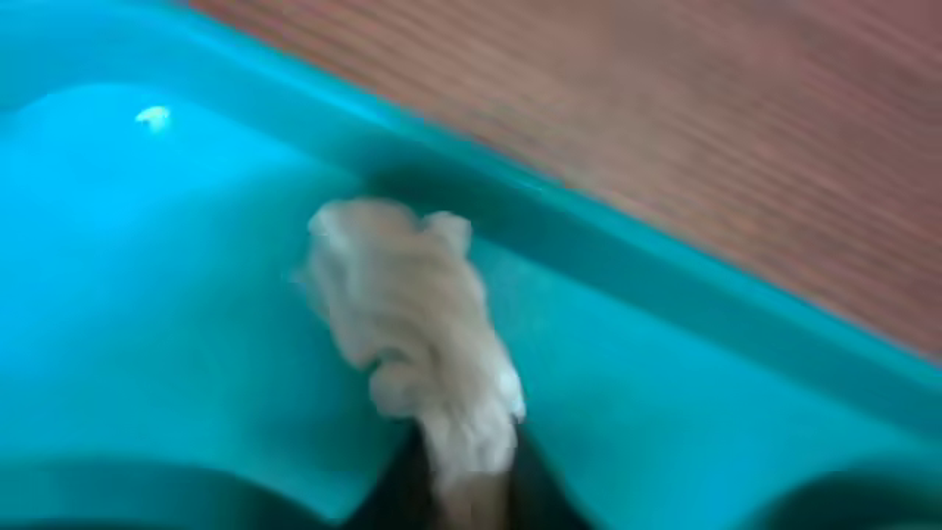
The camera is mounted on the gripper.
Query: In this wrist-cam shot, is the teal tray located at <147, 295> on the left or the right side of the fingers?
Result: Confirmed: left.
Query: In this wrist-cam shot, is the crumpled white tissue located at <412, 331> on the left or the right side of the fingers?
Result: Confirmed: left.
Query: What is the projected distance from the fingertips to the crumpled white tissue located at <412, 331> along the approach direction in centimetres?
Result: It's 1.2 cm.
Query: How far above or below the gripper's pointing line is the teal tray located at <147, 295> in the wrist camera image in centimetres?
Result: Moving 1.8 cm up aligns it.
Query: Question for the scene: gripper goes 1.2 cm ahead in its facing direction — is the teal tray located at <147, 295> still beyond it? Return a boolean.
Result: True
